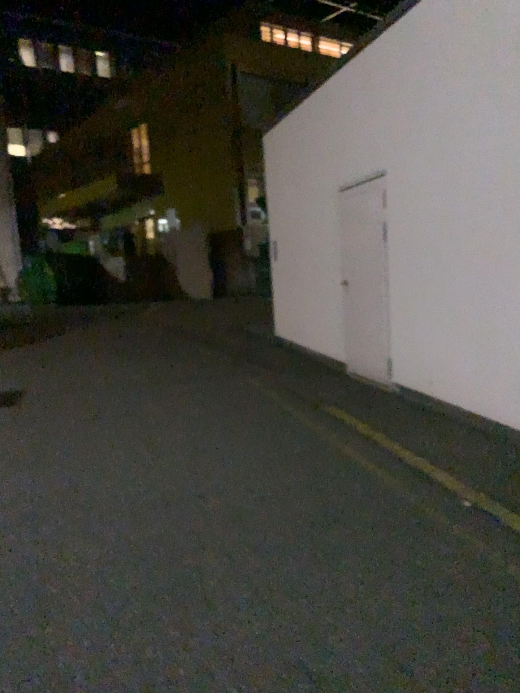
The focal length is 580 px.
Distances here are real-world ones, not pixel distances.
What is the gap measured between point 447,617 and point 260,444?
2.30m

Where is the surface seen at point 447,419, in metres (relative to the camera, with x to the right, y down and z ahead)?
(1.51, 0.65, 4.69)

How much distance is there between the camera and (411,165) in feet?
16.3

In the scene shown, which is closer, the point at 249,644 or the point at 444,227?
the point at 249,644

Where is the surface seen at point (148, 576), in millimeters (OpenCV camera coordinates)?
(-495, 1072, 2629)

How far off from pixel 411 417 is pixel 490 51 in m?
2.77

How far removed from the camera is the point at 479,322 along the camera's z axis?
14.0 feet

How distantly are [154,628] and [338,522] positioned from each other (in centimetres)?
121

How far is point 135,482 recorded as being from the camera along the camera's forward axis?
3734 mm

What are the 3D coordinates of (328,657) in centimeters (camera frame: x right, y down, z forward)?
(24, 113, 207)

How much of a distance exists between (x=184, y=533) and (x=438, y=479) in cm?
163

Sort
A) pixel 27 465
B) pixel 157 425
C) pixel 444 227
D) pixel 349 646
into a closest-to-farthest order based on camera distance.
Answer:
pixel 349 646 → pixel 27 465 → pixel 444 227 → pixel 157 425

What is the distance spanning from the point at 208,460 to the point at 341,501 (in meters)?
1.10

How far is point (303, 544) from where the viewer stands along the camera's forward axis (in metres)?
2.90

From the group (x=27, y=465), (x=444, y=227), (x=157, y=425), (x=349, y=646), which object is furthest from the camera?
(x=157, y=425)

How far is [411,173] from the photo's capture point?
4.97 m

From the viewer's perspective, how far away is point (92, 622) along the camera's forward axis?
2.31 meters

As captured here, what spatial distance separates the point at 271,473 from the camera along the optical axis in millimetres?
3846

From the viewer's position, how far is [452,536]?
116 inches

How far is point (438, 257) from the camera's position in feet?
15.3

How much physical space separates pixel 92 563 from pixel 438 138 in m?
3.86

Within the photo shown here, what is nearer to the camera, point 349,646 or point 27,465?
point 349,646
